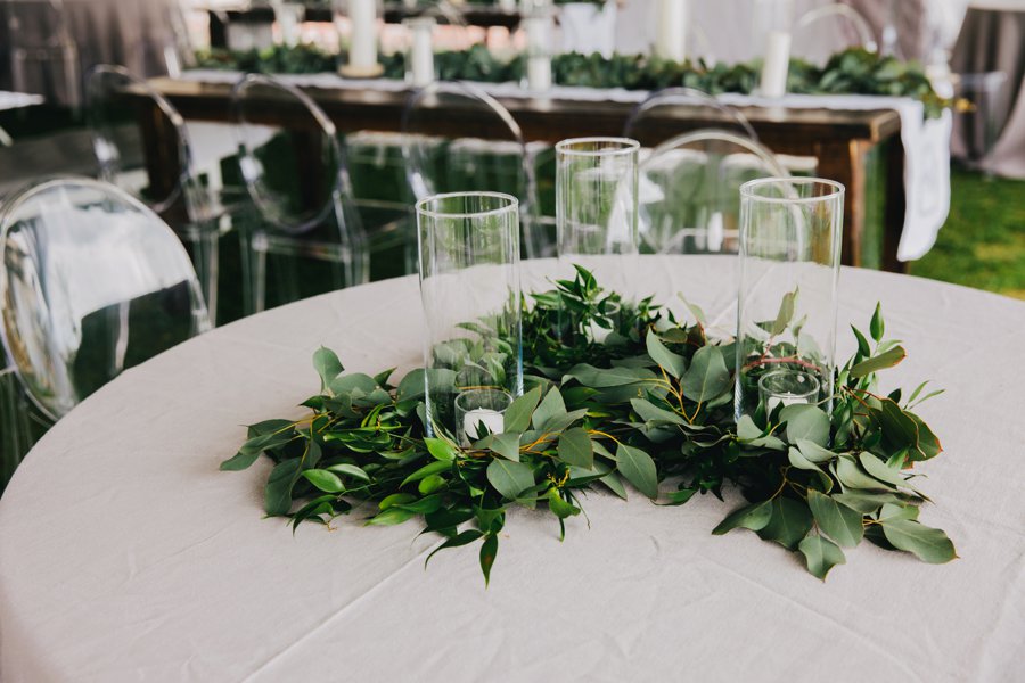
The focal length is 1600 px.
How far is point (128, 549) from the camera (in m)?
1.472
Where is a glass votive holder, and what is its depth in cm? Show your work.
Position in the image: (788, 388)
Endpoints: (759, 391), (820, 385)
Size in the image = sqrt((820 - 759)^2 + (391 - 385)^2) = 61 px
Actual size ≈ 5.9 cm
Distance = focal length * actual size / size in the image = 1600 * 5.9 / 61 = 154.8 cm
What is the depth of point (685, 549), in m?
1.455
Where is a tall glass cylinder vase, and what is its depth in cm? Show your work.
Position in the image: (469, 311)
Endpoints: (469, 192), (472, 441)
Size in the image = sqrt((472 - 469)^2 + (441 - 192)^2) = 249 px
Actual size ≈ 23.3 cm
Distance = focal length * actual size / size in the image = 1600 * 23.3 / 249 = 149.7 cm
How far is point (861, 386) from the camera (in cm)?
154.5
